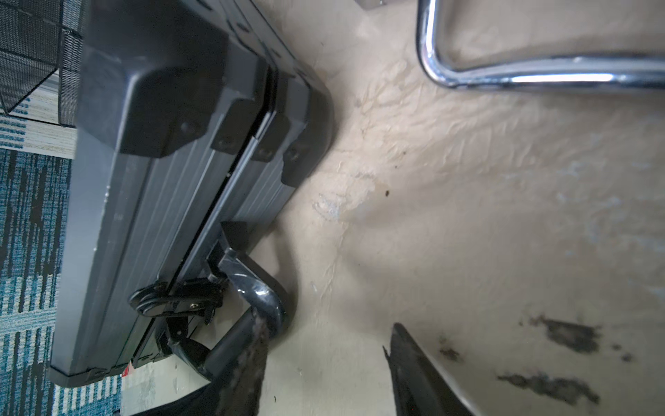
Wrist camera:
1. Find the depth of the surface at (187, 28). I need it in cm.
Approximately 7.3 centimetres.
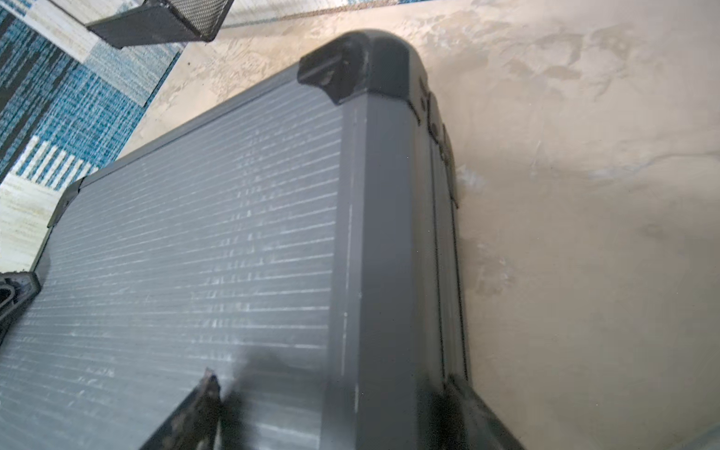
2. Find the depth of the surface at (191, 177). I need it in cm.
Approximately 16.4 centimetres.
